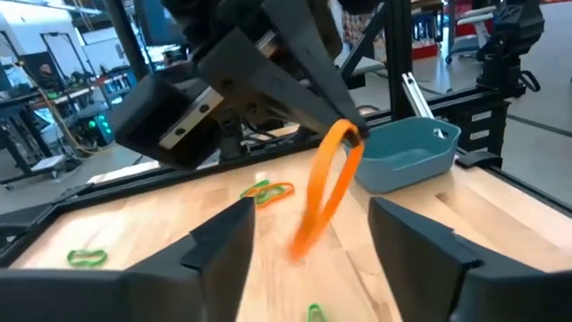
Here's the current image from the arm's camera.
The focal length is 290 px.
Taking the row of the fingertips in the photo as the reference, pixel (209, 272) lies below it.
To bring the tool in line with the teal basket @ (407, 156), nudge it right.
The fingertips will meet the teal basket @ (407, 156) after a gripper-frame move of 18.6 cm to the right, 9.6 cm down and 35.7 cm forward.
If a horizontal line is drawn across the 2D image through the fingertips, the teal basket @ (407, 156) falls above it.
